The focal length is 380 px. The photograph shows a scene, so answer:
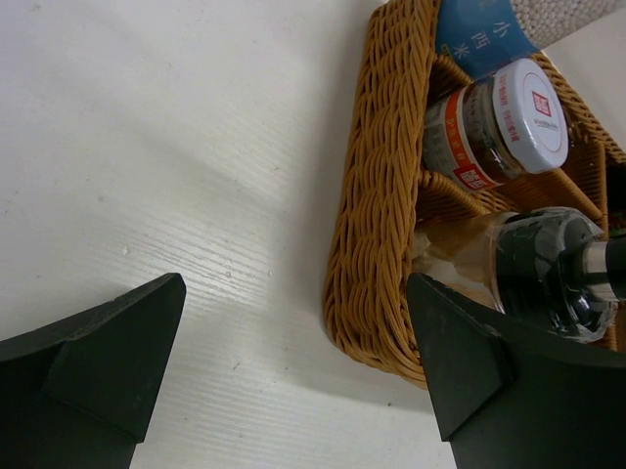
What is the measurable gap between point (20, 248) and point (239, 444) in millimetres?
128

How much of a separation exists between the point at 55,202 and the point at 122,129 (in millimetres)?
45

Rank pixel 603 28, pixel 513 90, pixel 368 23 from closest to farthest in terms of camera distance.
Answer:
pixel 513 90 < pixel 368 23 < pixel 603 28

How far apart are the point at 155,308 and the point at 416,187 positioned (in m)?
0.138

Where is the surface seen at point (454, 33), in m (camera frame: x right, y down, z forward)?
(0.094, -0.130, 0.238)

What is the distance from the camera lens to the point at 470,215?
0.741 ft

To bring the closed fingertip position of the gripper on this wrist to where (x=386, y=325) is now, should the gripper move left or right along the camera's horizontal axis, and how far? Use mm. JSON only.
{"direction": "right", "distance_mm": 41}

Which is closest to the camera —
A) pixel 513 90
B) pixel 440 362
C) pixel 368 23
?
pixel 440 362

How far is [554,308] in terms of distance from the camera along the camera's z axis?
0.145 metres

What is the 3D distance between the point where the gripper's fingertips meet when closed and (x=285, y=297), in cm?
6.4

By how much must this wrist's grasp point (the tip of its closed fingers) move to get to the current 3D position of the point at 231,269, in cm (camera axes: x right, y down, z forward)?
(-3.3, -0.2, 4.6)

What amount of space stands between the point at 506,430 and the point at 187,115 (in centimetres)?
18.8

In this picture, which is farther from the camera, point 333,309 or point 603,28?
point 603,28

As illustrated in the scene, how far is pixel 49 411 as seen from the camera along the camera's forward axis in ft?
0.245

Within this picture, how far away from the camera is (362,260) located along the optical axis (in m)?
0.205

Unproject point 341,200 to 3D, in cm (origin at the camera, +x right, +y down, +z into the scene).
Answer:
(2.3, -2.5, 24.2)

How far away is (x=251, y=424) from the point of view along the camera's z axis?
7.39 inches

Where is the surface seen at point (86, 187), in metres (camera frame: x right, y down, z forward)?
(-0.095, -0.023, 0.164)

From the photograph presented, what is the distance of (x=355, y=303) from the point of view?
0.202 m

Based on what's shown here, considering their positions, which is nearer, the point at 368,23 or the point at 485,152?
the point at 485,152

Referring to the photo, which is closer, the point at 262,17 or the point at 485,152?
the point at 485,152

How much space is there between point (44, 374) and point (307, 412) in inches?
6.22

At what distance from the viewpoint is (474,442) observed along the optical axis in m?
0.091

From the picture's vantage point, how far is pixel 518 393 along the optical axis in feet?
0.232

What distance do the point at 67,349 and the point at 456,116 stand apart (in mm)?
208

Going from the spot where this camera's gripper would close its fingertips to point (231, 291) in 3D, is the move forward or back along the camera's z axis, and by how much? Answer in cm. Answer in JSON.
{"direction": "forward", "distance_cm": 4.4}

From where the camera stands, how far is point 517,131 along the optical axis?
7.38 inches
